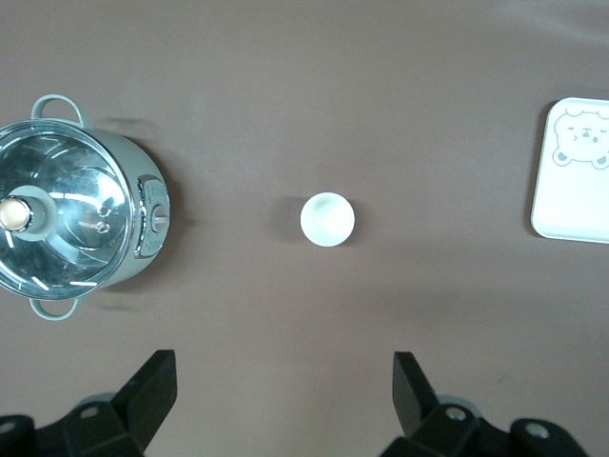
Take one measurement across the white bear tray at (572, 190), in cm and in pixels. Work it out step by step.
True size ≈ 22.3 cm
Edge pixels: (570, 98), (570, 239)
Apparent size = 239 - 98 = 141 px
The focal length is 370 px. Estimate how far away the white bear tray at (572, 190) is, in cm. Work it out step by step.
Depth = focal length * true size / apparent size = 370 * 22.3 / 141 = 58.5 cm
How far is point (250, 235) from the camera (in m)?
0.62
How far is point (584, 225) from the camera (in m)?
0.59
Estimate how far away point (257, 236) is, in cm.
62.0
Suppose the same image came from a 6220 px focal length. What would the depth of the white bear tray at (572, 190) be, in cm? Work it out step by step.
Depth = focal length * true size / apparent size = 6220 * 22.3 / 141 = 983.7 cm
